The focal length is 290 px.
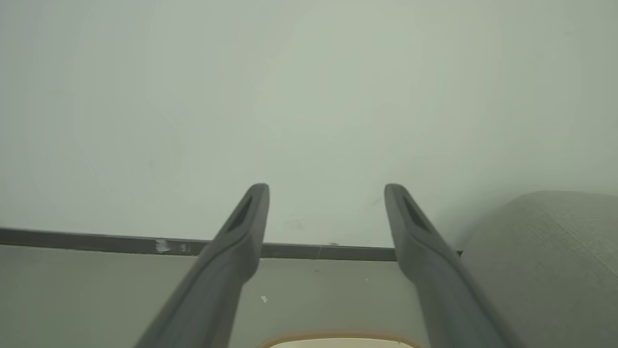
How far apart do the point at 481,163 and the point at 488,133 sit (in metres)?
0.077

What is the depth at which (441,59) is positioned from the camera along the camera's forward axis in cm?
48.6

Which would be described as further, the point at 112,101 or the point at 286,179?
the point at 286,179

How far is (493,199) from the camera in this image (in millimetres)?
691

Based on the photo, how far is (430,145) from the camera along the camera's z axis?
1.939 ft

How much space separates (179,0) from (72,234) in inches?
21.70

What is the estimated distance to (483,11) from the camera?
17.34 inches

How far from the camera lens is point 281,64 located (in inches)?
18.87

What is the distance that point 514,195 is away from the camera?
0.686m

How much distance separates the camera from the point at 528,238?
0.500 meters

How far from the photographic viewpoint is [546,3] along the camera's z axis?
17.08 inches

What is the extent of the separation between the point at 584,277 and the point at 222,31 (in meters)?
0.666

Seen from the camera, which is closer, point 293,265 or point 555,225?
point 555,225

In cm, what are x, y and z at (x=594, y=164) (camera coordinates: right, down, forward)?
(69.3, -2.0, 63.9)

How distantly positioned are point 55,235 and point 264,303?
0.464 metres

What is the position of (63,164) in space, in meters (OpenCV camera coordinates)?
(-0.462, -0.018, 0.568)

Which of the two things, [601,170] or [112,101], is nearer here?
[112,101]

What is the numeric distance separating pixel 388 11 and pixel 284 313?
58.9 centimetres

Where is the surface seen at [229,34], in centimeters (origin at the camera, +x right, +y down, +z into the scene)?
(-12.4, -21.8, 44.9)

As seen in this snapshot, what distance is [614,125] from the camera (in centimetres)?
57.8
